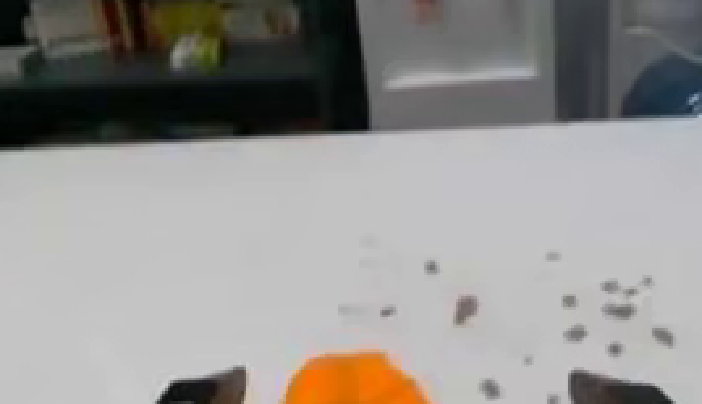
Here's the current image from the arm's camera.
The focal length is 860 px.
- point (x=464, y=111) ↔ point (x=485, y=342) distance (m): 1.1
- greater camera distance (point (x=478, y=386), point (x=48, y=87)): point (x=48, y=87)
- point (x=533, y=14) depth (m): 1.3
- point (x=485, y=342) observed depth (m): 0.3
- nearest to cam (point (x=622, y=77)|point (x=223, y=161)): point (x=223, y=161)
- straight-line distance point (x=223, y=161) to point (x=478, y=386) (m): 0.2
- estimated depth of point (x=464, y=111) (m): 1.4
